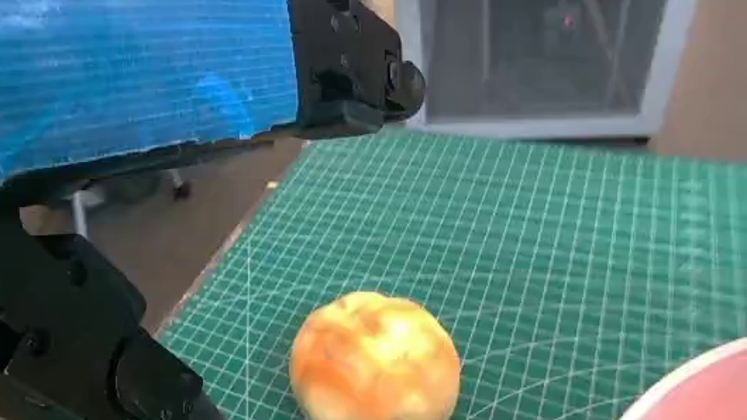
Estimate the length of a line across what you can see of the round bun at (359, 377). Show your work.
Real span ≈ 7.5 cm
Edges: (289, 377), (460, 377)
Span in pixels = 460 - 289 = 171 px
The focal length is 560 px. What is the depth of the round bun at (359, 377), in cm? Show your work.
Depth = focal length × real span / span in pixels = 560 × 7.5 / 171 = 24.6 cm
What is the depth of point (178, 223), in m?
1.616
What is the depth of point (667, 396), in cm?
14.7
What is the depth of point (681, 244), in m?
0.303
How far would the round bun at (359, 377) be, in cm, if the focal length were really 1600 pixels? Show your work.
Depth = focal length × real span / span in pixels = 1600 × 7.5 / 171 = 70.2 cm
